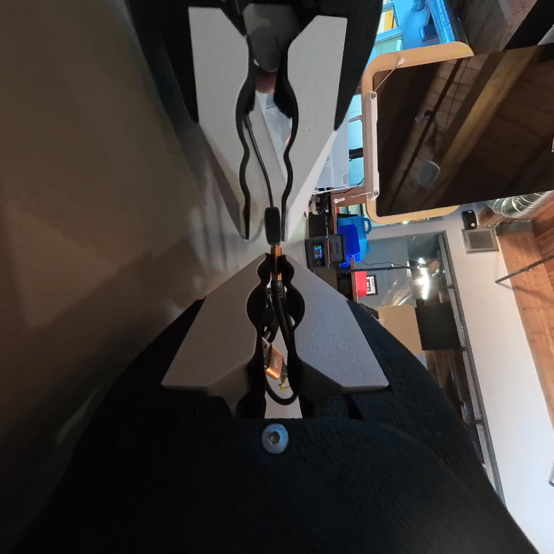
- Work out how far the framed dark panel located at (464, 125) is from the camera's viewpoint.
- 512 millimetres, roughly.
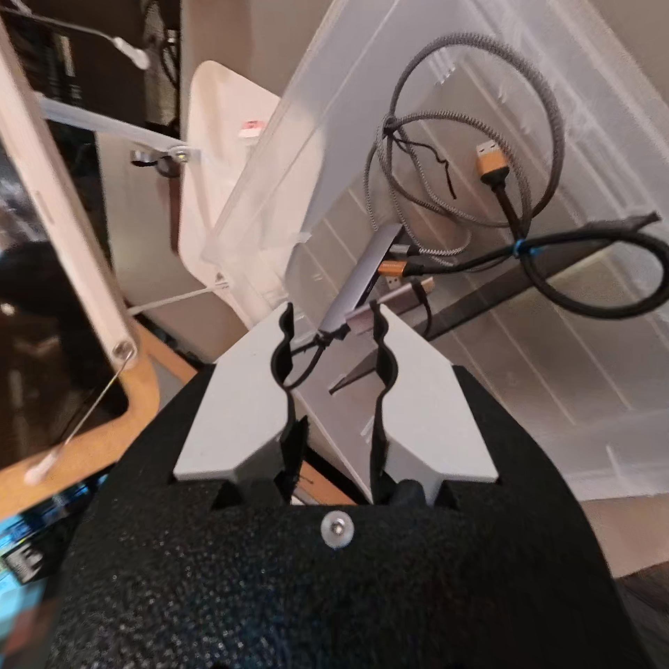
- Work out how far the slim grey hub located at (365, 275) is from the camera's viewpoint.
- 205 millimetres, roughly.
